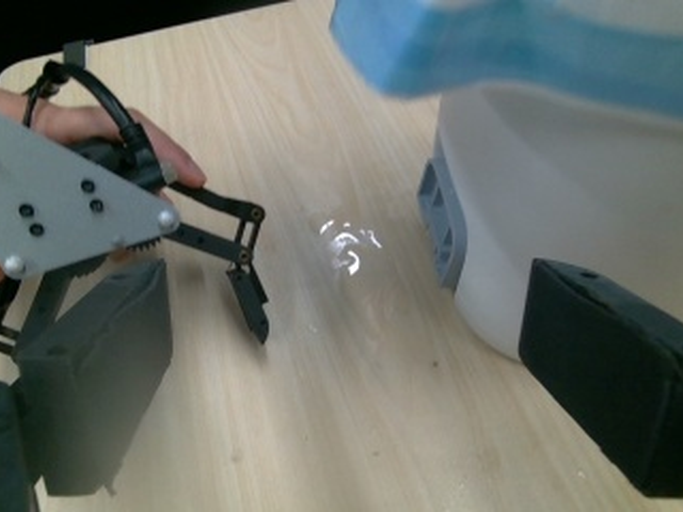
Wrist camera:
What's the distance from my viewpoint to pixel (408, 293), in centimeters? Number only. 27.2
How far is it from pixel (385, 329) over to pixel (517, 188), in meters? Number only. 0.118
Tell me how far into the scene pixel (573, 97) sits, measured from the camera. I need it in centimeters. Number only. 11.3
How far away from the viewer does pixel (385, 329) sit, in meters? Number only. 0.259
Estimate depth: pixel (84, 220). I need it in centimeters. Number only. 15.7
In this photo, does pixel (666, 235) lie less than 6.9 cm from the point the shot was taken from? no
